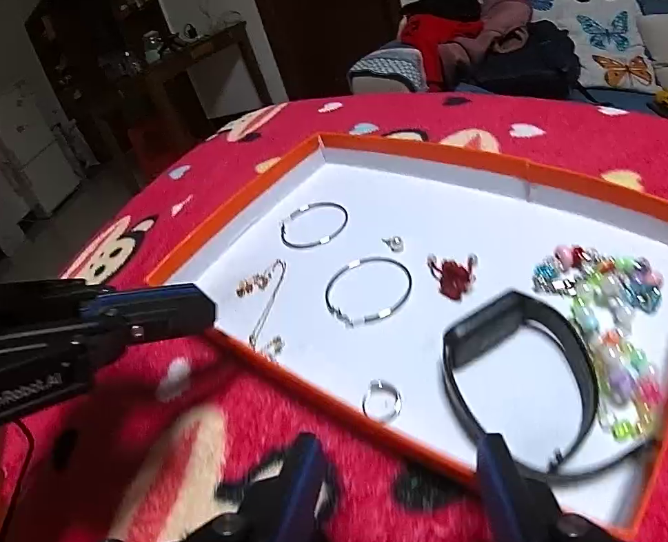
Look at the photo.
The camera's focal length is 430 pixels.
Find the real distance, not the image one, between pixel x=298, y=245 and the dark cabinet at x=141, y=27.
3.313 metres
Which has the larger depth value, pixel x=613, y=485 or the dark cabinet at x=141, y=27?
The dark cabinet at x=141, y=27
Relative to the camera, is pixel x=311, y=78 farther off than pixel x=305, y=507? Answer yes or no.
Yes
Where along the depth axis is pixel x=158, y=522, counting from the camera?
0.170 metres
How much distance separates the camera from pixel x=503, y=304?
0.173 metres
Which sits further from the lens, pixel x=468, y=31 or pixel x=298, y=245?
Pixel x=468, y=31
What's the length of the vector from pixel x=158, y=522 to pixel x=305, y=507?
0.135 metres
